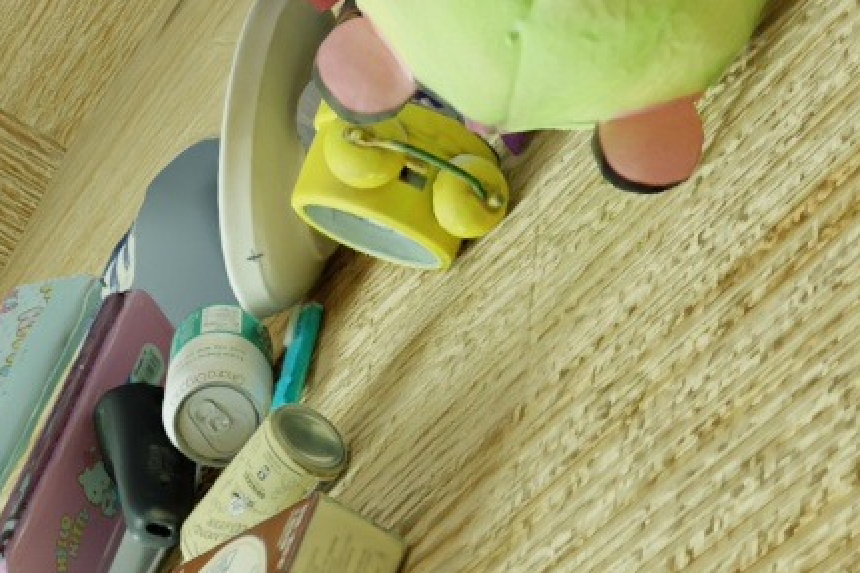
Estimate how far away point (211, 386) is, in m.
0.910
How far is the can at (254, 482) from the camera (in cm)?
77.5
